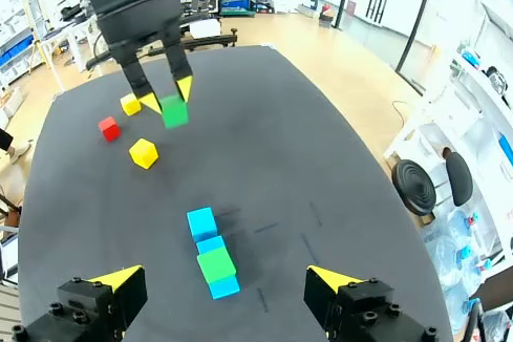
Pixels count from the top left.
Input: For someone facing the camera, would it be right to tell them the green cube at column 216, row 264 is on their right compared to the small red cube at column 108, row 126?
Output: No
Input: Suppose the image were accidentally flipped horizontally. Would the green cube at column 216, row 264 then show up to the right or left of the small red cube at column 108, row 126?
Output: Left
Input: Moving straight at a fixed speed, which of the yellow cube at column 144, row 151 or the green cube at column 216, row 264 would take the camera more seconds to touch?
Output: The yellow cube
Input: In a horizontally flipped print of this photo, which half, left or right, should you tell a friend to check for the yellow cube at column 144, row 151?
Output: Right
